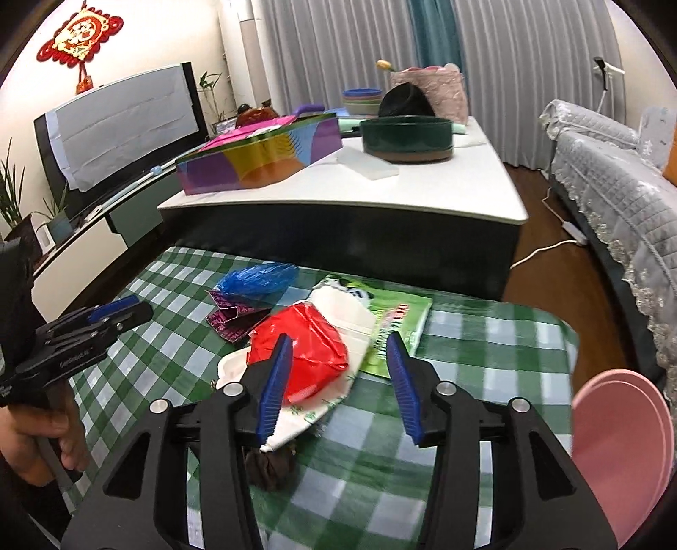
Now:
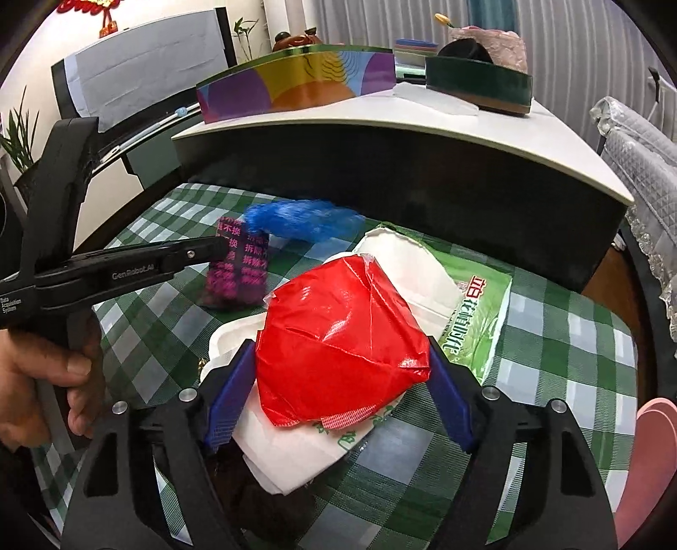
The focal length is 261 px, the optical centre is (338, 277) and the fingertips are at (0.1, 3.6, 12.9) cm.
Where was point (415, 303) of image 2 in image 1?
[343, 327]
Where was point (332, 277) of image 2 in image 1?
[287, 317]
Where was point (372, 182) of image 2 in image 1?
[320, 243]
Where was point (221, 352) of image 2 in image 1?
[226, 372]
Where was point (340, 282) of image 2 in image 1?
[292, 320]
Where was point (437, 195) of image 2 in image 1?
[372, 246]
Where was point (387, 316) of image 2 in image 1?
[320, 336]
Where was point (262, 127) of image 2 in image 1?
[233, 205]
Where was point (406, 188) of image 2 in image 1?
[347, 244]
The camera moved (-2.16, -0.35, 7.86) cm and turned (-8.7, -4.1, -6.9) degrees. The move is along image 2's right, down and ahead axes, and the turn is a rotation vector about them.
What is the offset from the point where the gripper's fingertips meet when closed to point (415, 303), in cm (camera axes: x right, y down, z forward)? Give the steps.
Match in image 1: (343, 327)
Lens distortion: small
Without the rotation = (343, 327) rotated by (8.7, 4.1, 6.9) degrees = (358, 288)
Parallax in x = 358 - 415 = -57 px
Pixels from centre = 358 - 338 = 20 px
Depth = (focal length * move right - pixels from centre * move ahead) / parallax = (261 * (-2.16) - 20 * 7.86) / (-57) = (-563.76 - 157.2) / (-57) = -720.96 / (-57) = 12.6 cm
Right of the camera ~ 3.9 cm
Down from the camera ~ 1.3 cm
Offset = (right, down, depth) - fingertips = (3.9, 1.3, 12.6) - (0.1, 3.6, 12.9) = (3.8, -2.3, -0.3) cm
Between the fingers? no
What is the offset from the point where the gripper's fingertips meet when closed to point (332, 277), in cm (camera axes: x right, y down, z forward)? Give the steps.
Match in image 1: (287, 317)
Lens distortion: small
Without the rotation = (287, 317) rotated by (8.7, 4.1, 6.9) degrees = (305, 272)
Parallax in x = 305 - 332 = -27 px
Pixels from centre = 305 - 338 = -33 px
Depth = (focal length * move right - pixels from centre * move ahead) / parallax = (261 * (-2.16) - (-33) * 7.86) / (-27) = (-563.76 - (-259.38)) / (-27) = -304.38 / (-27) = 11.3 cm
Right of the camera = (x - centre x) * depth / focal length = (332 - 338) * 11.3 / 261 = -0.3 cm
Down from the camera = (y - centre y) * depth / focal length = (277 - 277) * 11.3 / 261 = 0.0 cm
Offset = (right, down, depth) - fingertips = (-0.3, 0.0, 11.3) - (0.1, 3.6, 12.9) = (-0.4, -3.6, -1.6) cm
Between the fingers? no
